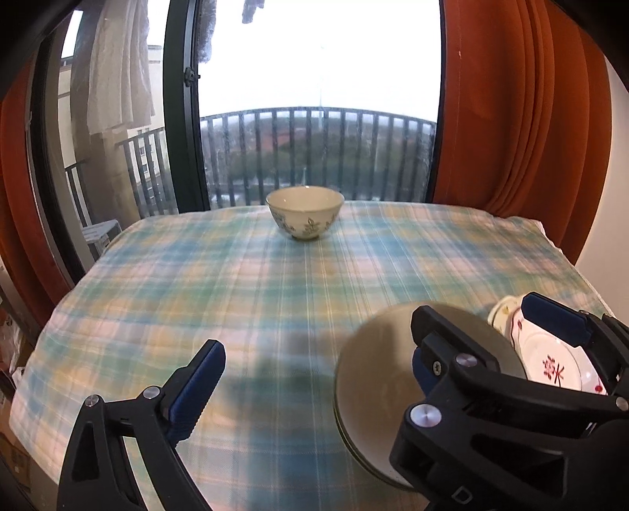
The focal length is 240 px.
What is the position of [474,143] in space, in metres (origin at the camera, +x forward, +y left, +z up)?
(0.441, -0.390, 0.324)

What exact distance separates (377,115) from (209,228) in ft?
1.717

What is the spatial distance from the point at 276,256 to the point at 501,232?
0.547 meters

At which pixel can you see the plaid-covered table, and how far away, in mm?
[275, 283], 311 mm

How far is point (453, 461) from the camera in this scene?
0.034 metres

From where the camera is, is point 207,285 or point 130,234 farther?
point 130,234

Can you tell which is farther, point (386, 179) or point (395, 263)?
point (386, 179)

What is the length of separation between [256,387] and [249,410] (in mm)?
23

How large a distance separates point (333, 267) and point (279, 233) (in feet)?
0.439

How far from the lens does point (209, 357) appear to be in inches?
3.70

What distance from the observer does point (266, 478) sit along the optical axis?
0.131 meters

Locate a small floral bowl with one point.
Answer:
(305,212)

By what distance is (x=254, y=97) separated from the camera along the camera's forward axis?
19.92 inches

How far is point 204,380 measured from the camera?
8.6cm

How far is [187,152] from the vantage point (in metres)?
0.528

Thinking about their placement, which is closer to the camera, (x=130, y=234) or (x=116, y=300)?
(x=116, y=300)

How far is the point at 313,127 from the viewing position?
0.572 m

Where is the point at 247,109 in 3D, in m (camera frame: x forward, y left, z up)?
(0.528, 0.189, 0.446)

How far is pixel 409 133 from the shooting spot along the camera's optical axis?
574 millimetres

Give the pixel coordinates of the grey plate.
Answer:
[374,374]
